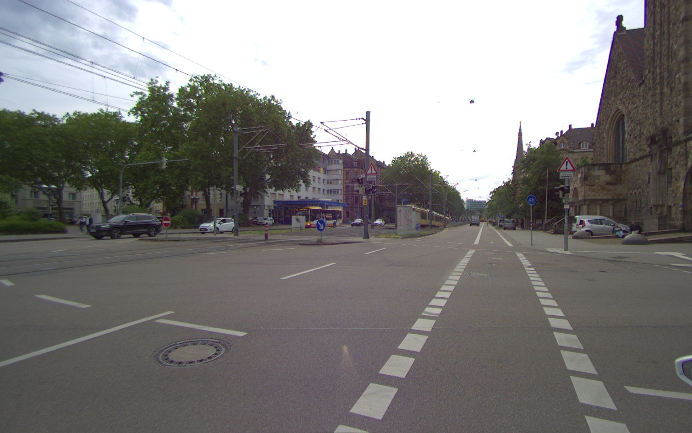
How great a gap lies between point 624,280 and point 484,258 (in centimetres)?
440

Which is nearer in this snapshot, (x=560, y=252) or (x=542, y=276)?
(x=542, y=276)

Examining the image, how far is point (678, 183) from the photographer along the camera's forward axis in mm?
25110

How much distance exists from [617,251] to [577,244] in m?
3.11

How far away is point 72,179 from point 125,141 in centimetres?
1887

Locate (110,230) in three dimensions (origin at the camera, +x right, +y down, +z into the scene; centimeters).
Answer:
(-1567, 71, 2331)

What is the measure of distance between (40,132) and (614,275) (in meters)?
68.0

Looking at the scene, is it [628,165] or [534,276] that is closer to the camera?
[534,276]

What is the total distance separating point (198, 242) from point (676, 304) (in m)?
17.3

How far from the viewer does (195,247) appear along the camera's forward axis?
1436cm

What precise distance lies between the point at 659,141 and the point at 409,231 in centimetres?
2052

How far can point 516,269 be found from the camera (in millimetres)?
10070

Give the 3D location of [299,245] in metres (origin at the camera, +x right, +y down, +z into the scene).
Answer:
(-2.19, 1.11, 15.83)

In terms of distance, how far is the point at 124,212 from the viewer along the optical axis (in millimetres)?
35261

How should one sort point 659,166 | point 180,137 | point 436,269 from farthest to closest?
point 180,137
point 659,166
point 436,269

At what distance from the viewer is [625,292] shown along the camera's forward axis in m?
7.07

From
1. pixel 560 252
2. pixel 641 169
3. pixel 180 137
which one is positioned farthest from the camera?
pixel 180 137

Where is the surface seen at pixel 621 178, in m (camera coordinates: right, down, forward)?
(26.85, -3.83, 34.95)

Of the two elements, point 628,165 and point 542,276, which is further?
point 628,165

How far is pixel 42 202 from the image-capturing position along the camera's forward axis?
7325 cm

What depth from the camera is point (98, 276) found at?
7833 millimetres

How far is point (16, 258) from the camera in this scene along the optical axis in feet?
34.5

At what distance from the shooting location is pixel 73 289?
660 centimetres
